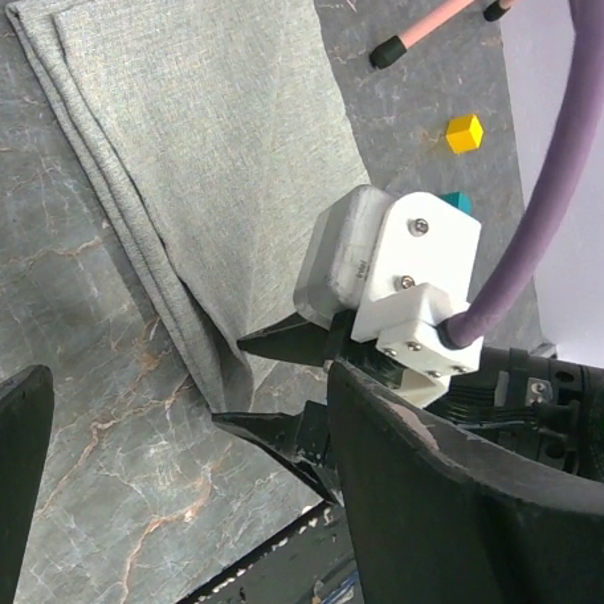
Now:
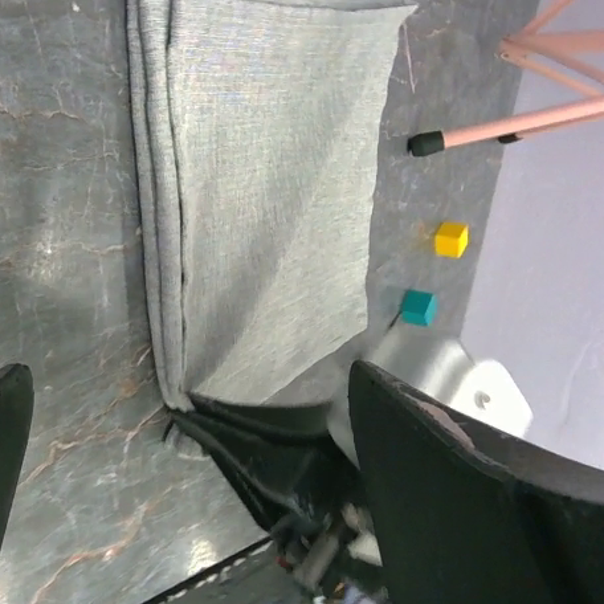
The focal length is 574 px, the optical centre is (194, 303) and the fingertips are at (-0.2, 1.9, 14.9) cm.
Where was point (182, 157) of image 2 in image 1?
[118, 142]
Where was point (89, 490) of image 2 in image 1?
[145, 461]
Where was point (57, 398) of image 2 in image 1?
[81, 385]
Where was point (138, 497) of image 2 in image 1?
[199, 458]
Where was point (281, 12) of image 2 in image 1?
out of view
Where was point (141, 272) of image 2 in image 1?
[122, 256]
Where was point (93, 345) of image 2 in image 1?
[98, 332]
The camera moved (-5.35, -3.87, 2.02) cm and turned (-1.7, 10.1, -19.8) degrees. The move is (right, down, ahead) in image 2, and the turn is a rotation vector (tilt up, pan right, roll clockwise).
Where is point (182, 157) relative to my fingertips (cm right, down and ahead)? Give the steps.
Match in image 1: (118, 142)
Lens distortion: small
With the camera's turn undone = (118, 142) rotated by (1.7, -10.1, 19.8) degrees = (78, 84)
Shift in x = 78 - 182 = -104 px
Pixels from centre = 78 - 194 = -116 px
Depth = (focal length * move right - pixels from centre * move ahead) / shift = (574 * (-5.35) - (-116) * 2.02) / (-104) = (-3070.9 - (-234.32)) / (-104) = -2836.58 / (-104) = 27.3 cm
Right of the camera = (x - centre x) * depth / focal length = (182 - 194) * 27.3 / 574 = -0.6 cm
Down from the camera = (y - centre y) * depth / focal length = (157 - 303) * 27.3 / 574 = -6.9 cm
Offset = (right, down, depth) - fingertips = (-0.6, -6.9, 27.3) - (-0.2, 1.9, 14.9) = (-0.4, -8.8, 12.4) cm
Would closing now pinch that exact spot? no
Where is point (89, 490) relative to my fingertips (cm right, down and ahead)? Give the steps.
Match in image 1: (145, 461)
Lens distortion: small
With the camera's turn undone = (145, 461) rotated by (1.7, -10.1, 19.8) degrees = (-7, 405)
Shift in x = -7 - 89 = -96 px
Pixels from centre = -7 - 194 = -201 px
Depth = (focal length * move right - pixels from centre * move ahead) / shift = (574 * (-5.35) - (-201) * 2.02) / (-96) = (-3070.9 - (-406.02)) / (-96) = -2664.88 / (-96) = 27.8 cm
Right of the camera = (x - centre x) * depth / focal length = (89 - 194) * 27.8 / 574 = -5.1 cm
Down from the camera = (y - centre y) * depth / focal length = (490 - 303) * 27.8 / 574 = 9.1 cm
Offset = (right, down, depth) - fingertips = (-5.1, 9.1, 27.8) - (-0.2, 1.9, 14.9) = (-4.9, 7.2, 12.9) cm
Would closing now pinch that exact spot? no
